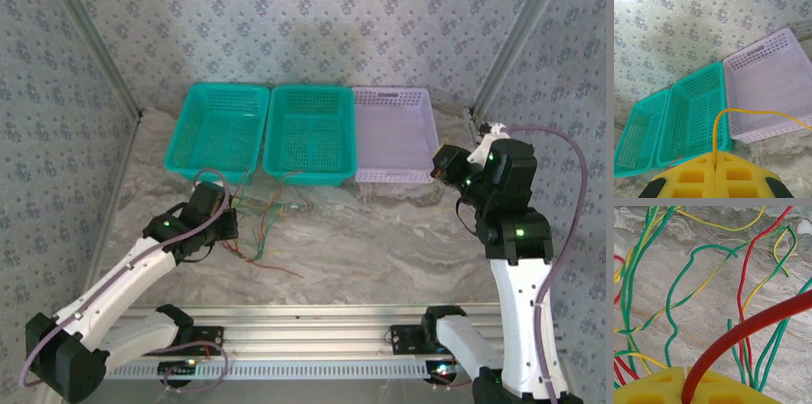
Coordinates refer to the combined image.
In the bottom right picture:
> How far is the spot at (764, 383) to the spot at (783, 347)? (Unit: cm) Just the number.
4.0
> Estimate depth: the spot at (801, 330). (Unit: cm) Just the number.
27.4
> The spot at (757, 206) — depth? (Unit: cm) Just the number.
26.9
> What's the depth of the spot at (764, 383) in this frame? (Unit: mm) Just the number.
257
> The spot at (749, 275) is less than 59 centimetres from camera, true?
yes
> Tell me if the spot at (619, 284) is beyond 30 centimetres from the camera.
no
